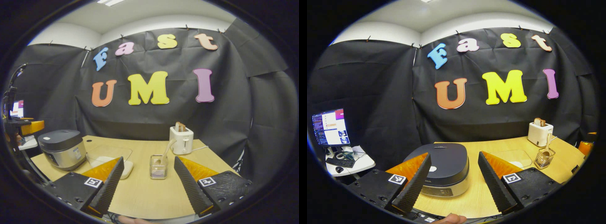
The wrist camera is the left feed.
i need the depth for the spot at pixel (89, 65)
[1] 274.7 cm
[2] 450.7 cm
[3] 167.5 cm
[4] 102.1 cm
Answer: 4
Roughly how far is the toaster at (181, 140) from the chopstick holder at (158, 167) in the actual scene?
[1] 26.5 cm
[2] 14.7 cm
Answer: 1
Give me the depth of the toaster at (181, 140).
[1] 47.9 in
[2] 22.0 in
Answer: 2
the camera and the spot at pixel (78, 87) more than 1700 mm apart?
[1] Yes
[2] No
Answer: 2
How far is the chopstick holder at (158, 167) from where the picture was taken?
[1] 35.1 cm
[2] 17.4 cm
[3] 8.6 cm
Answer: 1
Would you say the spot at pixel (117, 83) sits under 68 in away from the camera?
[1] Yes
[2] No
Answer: 1
